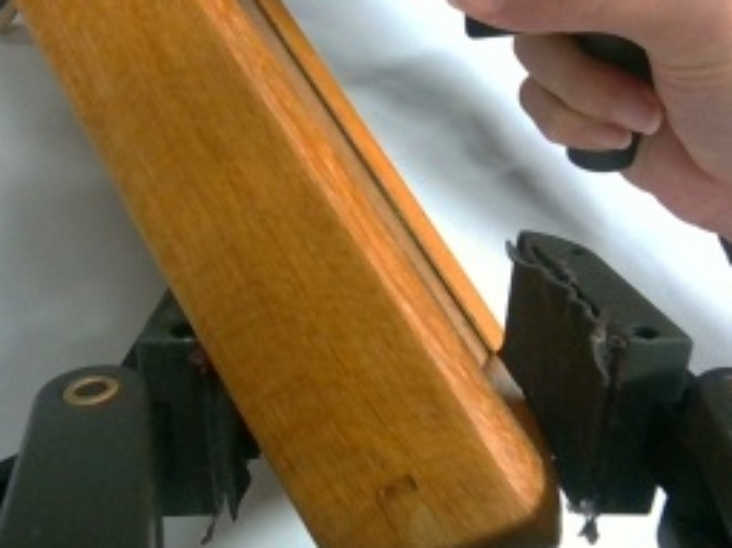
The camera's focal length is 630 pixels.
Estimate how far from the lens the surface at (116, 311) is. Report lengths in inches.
5.4 inches
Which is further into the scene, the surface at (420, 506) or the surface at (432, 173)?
the surface at (432, 173)
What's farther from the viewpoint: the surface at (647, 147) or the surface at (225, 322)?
the surface at (647, 147)
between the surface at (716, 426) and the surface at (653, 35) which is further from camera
the surface at (653, 35)
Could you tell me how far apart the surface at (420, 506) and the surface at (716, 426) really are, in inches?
1.3 inches
